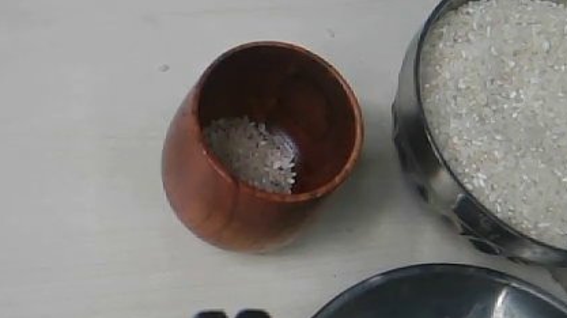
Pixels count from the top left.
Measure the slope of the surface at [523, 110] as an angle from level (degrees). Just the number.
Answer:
6
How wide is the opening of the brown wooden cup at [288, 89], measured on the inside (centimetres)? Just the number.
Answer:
6.3
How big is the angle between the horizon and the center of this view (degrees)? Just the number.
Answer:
60
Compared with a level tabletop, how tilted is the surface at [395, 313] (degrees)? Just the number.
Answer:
25
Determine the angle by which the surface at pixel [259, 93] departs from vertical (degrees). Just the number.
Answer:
7
